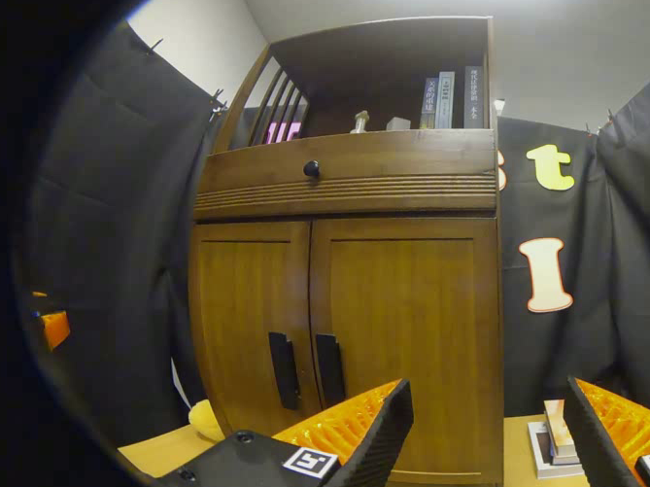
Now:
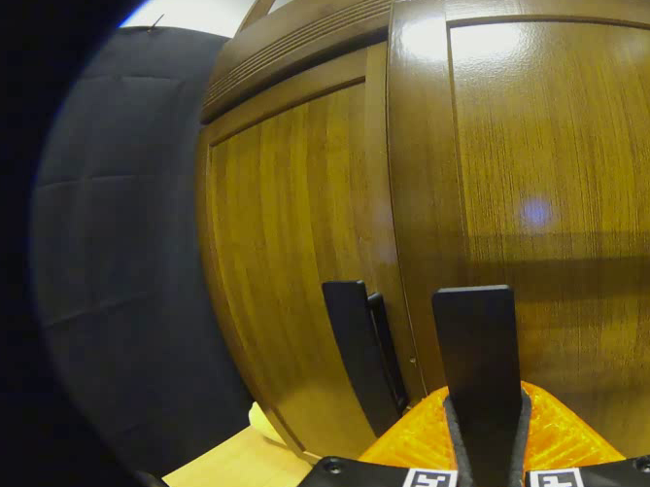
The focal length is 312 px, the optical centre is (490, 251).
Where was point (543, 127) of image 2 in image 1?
[354, 282]
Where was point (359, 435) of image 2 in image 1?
[270, 420]
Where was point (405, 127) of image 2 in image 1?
[304, 273]
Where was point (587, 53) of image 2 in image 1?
[378, 246]
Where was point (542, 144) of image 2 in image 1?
[353, 289]
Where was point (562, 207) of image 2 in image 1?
[358, 314]
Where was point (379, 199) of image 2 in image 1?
[292, 301]
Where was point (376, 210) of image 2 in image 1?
[290, 305]
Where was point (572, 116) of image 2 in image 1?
[366, 277]
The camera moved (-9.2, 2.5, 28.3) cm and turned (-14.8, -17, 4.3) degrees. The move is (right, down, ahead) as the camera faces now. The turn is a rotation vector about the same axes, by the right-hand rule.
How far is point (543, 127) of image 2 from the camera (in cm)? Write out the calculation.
Same point in image 1: (354, 282)
Lens distortion: too large to triangulate
Estimated depth ~ 15.9 cm
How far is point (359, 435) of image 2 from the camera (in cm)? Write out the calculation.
Same point in image 1: (270, 420)
Lens distortion: too large to triangulate
Estimated depth ~ 24.7 cm
